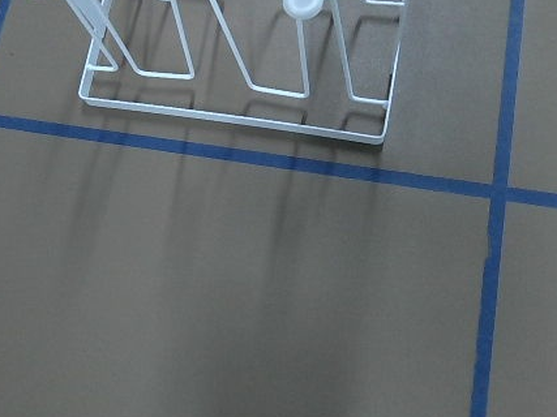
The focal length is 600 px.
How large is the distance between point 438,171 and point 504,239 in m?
0.061

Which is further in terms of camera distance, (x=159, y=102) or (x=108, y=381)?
(x=159, y=102)

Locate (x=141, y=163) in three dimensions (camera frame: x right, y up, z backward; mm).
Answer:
(-101, 33, -441)

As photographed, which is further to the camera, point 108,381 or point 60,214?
point 60,214

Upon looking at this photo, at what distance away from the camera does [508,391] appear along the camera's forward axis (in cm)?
38.9

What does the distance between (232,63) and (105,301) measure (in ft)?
0.648

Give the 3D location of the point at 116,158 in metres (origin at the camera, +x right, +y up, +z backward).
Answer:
(-0.120, 0.037, -0.444)

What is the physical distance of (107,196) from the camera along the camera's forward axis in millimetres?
439

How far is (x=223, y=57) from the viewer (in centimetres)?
45.1

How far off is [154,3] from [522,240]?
12.65 inches

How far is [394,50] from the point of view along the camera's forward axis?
438 mm

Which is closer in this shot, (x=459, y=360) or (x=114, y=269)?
(x=459, y=360)

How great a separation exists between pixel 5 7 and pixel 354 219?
33.1 cm

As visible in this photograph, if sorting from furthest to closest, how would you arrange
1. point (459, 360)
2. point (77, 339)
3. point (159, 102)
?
point (159, 102) > point (77, 339) > point (459, 360)

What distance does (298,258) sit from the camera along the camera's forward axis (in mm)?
417

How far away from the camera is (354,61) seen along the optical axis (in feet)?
1.443

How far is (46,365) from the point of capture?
41.9 centimetres

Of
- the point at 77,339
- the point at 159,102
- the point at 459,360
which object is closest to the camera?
the point at 459,360

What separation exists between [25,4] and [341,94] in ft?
0.881

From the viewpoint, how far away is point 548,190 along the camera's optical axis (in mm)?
410

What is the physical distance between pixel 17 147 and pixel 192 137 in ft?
0.448

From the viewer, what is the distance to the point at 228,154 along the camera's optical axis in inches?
17.17

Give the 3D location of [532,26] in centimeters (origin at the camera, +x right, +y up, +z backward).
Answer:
(18.3, 13.1, -43.3)
